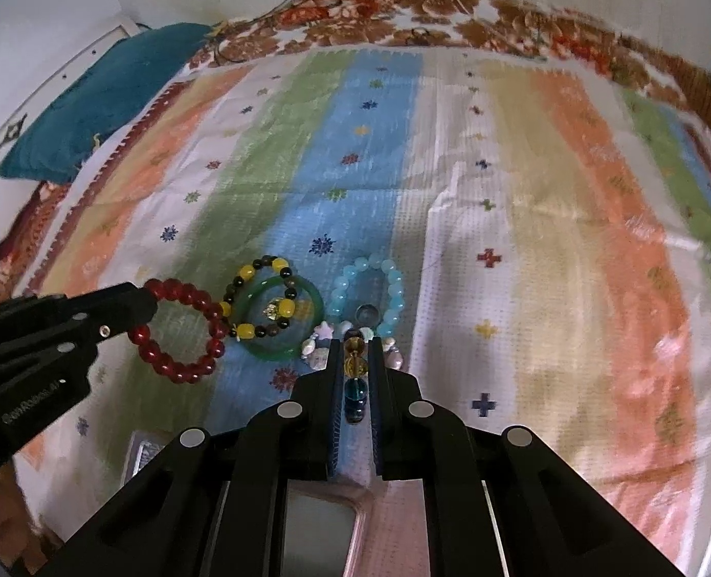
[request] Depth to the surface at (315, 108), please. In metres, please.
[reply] 0.380 m
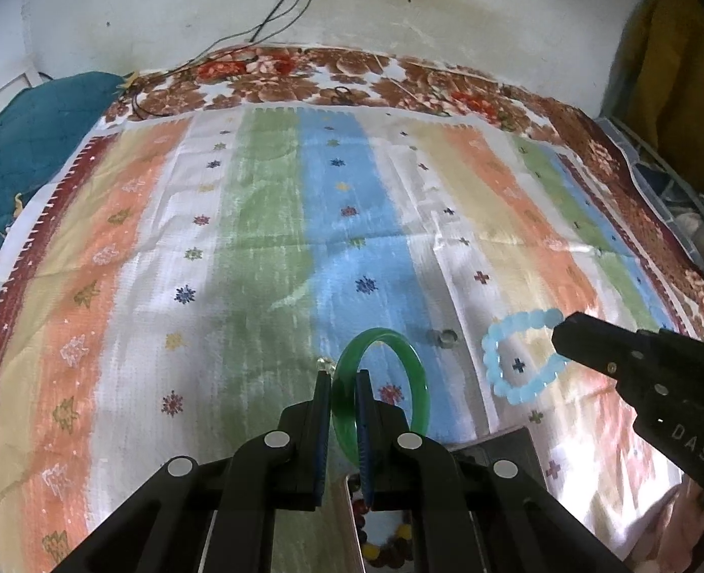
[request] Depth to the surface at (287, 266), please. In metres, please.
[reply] 0.326 m
